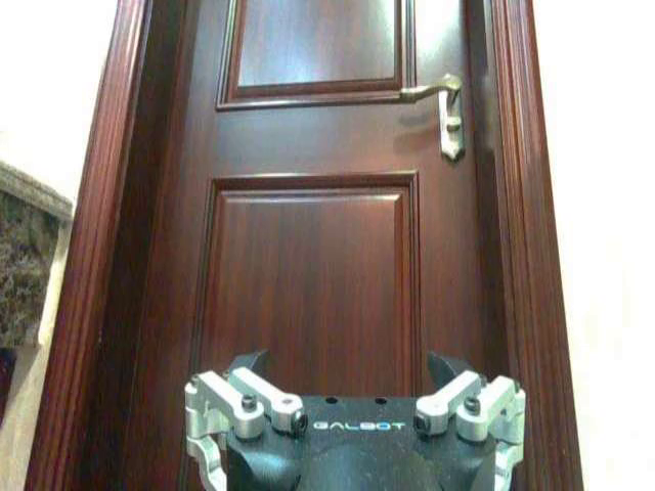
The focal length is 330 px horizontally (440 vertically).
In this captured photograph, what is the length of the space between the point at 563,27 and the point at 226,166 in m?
0.688

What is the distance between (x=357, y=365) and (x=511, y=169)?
1.203 ft

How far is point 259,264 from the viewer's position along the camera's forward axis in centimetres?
67.7

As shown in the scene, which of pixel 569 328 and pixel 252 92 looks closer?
pixel 569 328

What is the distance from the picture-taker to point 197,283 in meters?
0.681

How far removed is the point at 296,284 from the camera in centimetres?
65.9

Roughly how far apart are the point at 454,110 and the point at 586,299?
13.81 inches

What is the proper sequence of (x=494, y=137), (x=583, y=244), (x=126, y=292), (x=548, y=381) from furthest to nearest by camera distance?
(x=126, y=292)
(x=494, y=137)
(x=583, y=244)
(x=548, y=381)

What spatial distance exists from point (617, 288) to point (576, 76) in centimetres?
28.4

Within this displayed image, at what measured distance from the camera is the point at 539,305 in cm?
48.8

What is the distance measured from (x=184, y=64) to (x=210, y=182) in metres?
0.253

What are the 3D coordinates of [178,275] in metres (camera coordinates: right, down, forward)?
(-0.324, 0.042, 0.688)

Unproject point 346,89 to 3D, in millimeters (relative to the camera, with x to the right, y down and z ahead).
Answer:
(29, -267, 738)

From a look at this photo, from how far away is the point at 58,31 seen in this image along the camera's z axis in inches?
29.08

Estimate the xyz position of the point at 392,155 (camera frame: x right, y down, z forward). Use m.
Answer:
(0.123, -0.145, 0.692)

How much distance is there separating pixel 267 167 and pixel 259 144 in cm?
4.8

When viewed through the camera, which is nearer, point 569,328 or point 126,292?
point 569,328

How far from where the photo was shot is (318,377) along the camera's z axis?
61.8 cm

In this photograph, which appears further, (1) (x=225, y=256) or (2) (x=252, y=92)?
(2) (x=252, y=92)

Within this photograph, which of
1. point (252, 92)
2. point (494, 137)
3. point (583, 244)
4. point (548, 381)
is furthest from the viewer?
point (252, 92)

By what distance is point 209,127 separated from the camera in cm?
75.6

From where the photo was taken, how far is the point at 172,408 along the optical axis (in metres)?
0.634

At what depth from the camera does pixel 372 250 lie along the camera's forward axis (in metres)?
0.656
